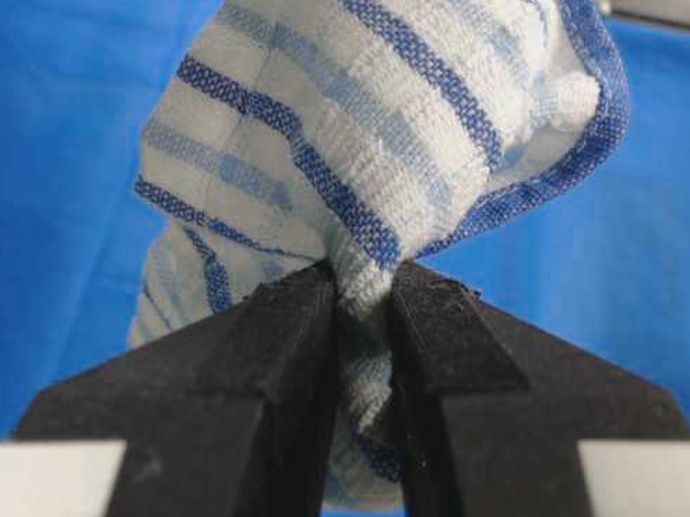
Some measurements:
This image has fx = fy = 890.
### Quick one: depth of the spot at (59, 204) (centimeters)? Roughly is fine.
64

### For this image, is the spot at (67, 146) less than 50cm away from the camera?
no

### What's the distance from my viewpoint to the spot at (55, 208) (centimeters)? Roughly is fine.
63

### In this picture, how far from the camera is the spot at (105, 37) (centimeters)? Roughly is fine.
75

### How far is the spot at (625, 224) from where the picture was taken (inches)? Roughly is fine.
27

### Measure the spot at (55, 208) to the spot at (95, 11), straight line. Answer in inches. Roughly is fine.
9

